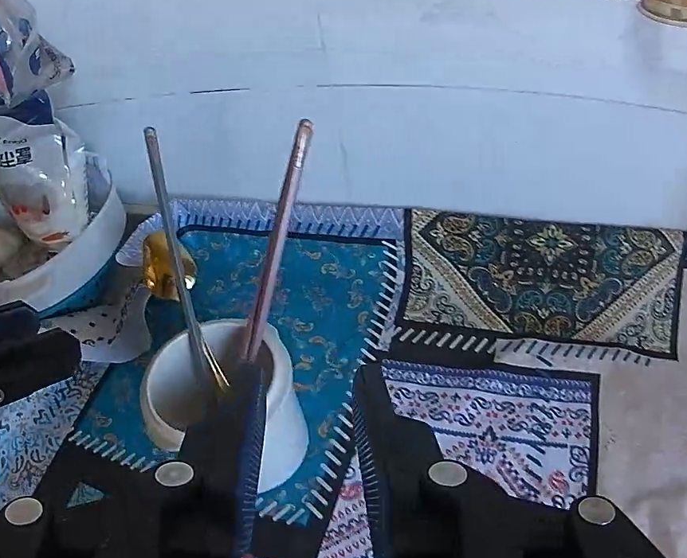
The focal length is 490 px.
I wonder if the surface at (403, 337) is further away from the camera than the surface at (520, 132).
yes
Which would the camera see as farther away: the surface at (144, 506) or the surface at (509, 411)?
surface at (509, 411)
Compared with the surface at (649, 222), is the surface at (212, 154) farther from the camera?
yes
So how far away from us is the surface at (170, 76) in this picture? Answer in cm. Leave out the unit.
37.2
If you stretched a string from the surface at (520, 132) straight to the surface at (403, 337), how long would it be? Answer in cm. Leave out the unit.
18.4
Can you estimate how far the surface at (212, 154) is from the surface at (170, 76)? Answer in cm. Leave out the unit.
8.5
